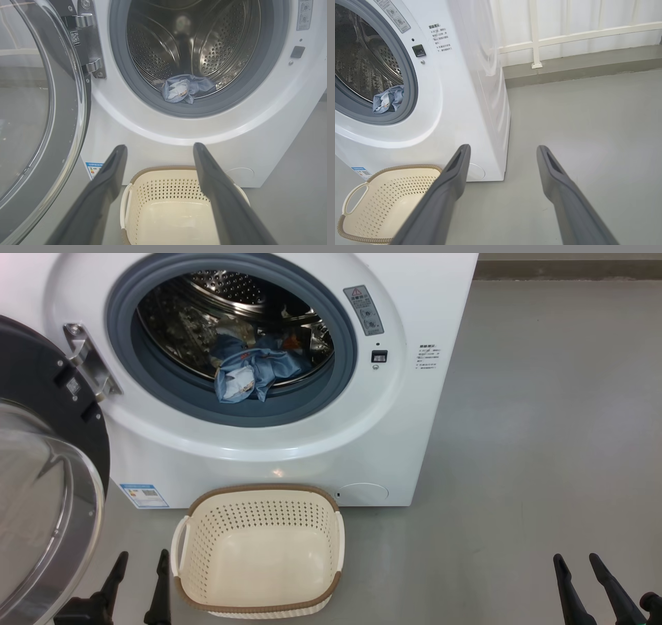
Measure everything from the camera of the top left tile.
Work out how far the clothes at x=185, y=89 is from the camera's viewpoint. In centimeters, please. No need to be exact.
I'd say 43 centimeters.
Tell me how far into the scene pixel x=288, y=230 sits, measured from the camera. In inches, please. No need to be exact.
18 inches from the camera.
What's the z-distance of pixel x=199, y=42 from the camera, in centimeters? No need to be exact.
It's about 58 centimeters away.
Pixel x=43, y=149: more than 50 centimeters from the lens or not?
No.
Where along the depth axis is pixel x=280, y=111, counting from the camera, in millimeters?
372 millimeters from the camera.
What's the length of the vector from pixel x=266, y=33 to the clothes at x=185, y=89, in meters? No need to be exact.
Somewhere around 0.20 meters.
